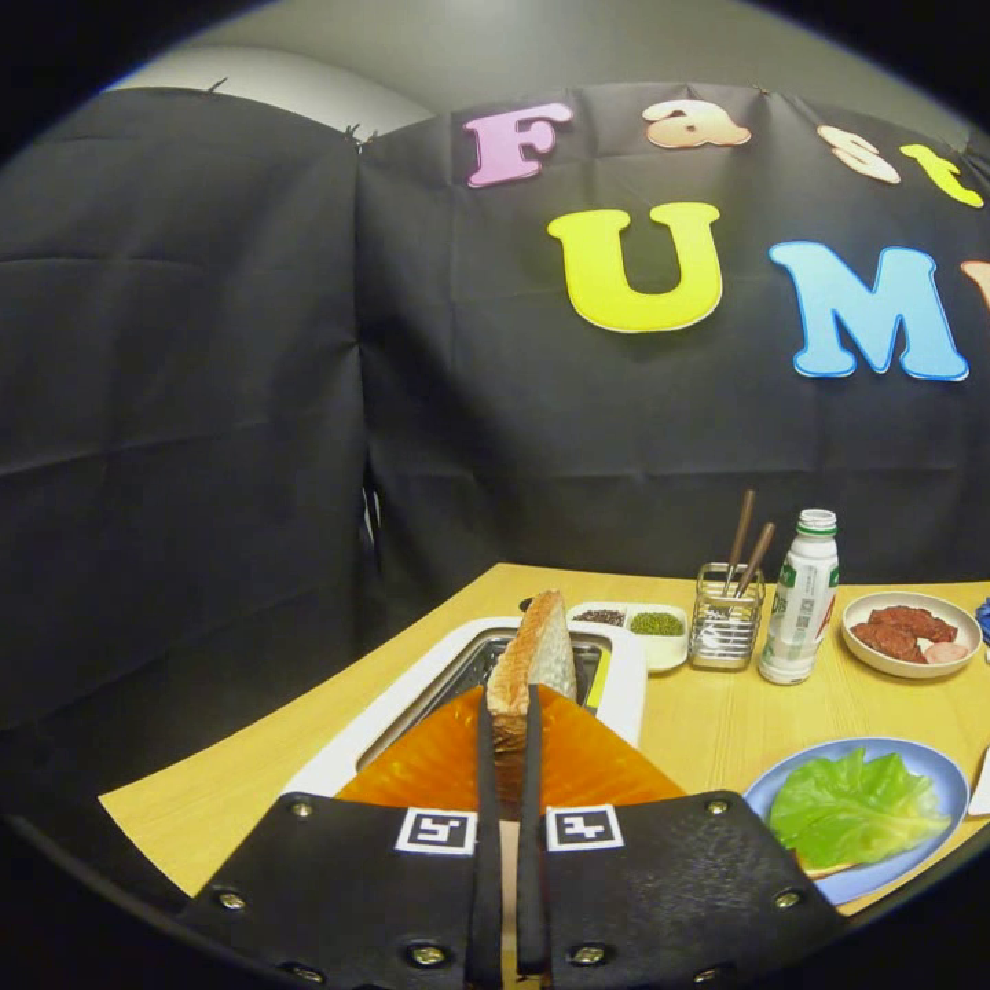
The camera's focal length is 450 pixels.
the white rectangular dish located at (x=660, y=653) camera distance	18.3 inches
